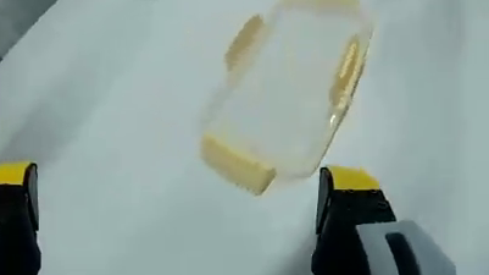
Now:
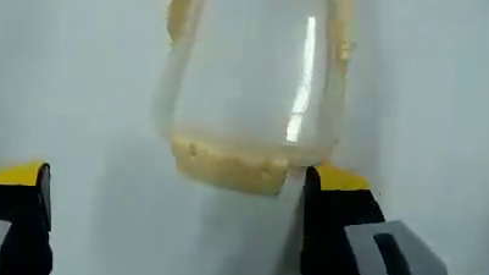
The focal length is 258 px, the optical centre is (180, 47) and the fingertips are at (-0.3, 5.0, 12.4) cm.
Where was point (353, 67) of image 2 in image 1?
[347, 118]
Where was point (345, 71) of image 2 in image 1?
[341, 119]
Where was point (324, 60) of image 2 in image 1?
[328, 107]
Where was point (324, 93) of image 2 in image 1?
[321, 132]
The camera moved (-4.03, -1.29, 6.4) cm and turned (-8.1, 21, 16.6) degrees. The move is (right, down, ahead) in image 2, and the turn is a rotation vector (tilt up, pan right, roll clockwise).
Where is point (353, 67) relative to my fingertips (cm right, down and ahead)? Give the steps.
Match in image 1: (347, 118)
Lens distortion: large, but it mostly cancels out here
With the camera's turn undone = (347, 118) rotated by (8.1, -21, -16.6) degrees = (240, 43)
Shift in x = 240 - 353 = -113 px
Pixels from centre = 240 - 180 = 60 px
Depth = (focal length * move right - pixels from centre * move ahead) / shift = (258 * (-4.03) - 60 * 6.4) / (-113) = (-1039.74 - 384) / (-113) = -1423.74 / (-113) = 12.6 cm
Right of the camera ~ 10.1 cm
Down from the camera ~ 1.2 cm
From the fingertips = (right, down, depth) - fingertips = (10.1, 1.2, 12.6) - (-0.3, 5.0, 12.4) = (10.4, -3.8, 0.2) cm
Between the fingers? no
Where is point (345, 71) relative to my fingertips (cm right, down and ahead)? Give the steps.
Match in image 1: (341, 119)
Lens distortion: large, but it mostly cancels out here
With the camera's turn undone = (341, 119) rotated by (8.1, -21, -16.6) degrees = (236, 45)
Shift in x = 236 - 345 = -109 px
Pixels from centre = 236 - 180 = 56 px
Depth = (focal length * move right - pixels from centre * move ahead) / shift = (258 * (-4.03) - 56 * 6.4) / (-109) = (-1039.74 - 358.4) / (-109) = -1398.14 / (-109) = 12.8 cm
Right of the camera ~ 9.6 cm
Down from the camera ~ 1.4 cm
From the fingertips = (right, down, depth) - fingertips = (9.6, 1.4, 12.8) - (-0.3, 5.0, 12.4) = (9.9, -3.6, 0.4) cm
Between the fingers? no
